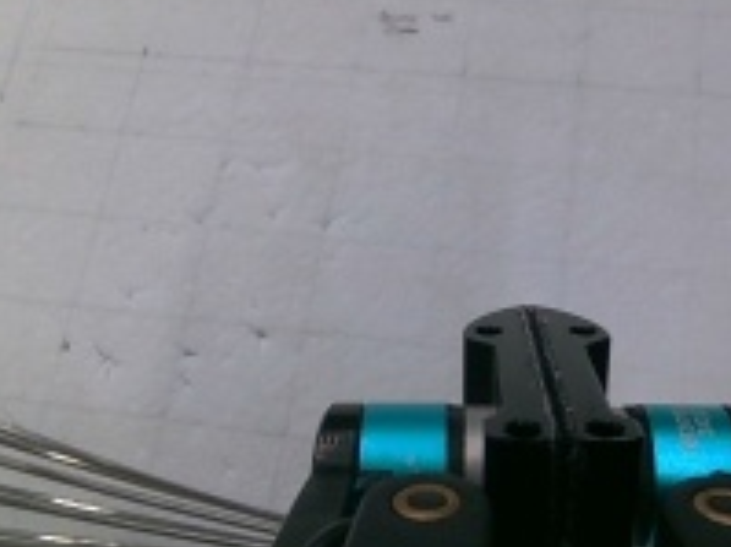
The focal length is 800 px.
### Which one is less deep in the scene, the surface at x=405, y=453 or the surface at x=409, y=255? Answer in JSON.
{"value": "surface at x=405, y=453"}

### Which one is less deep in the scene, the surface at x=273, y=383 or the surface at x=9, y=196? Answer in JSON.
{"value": "surface at x=273, y=383"}

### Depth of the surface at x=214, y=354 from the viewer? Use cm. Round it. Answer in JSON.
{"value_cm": 16}

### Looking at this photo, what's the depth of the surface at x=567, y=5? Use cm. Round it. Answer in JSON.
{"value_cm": 17}

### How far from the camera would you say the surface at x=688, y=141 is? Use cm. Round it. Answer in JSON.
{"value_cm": 16}

